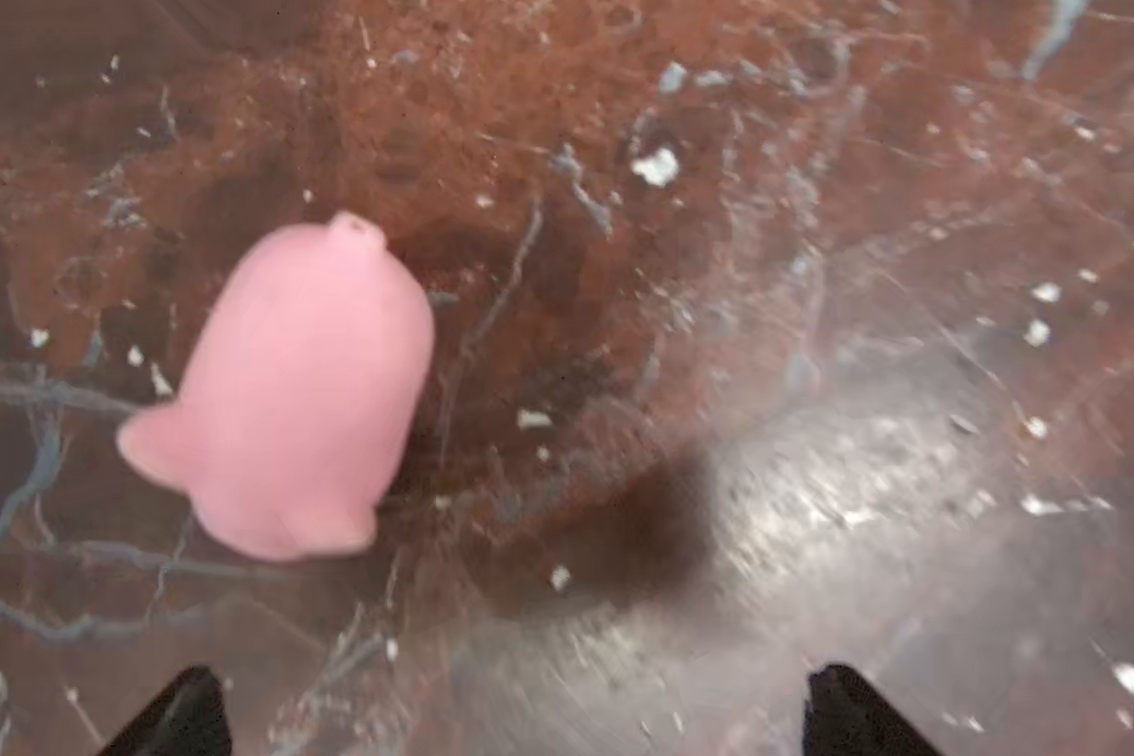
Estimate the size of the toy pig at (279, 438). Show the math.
Real size ≈ 4.3 cm
Edges: (211, 534), (403, 265)
Size in the image = sqrt((403 - 211)^2 + (534 - 265)^2) = 330 px
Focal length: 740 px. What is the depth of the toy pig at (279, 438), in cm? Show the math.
Distance = focal length * real size / size in the image = 740 * 4.3 / 330 = 9.6 cm
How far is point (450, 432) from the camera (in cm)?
12.0
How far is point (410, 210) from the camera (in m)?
0.116
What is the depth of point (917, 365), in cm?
11.8
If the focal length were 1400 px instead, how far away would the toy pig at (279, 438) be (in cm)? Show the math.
Distance = focal length * real size / size in the image = 1400 * 4.3 / 330 = 18.2 cm
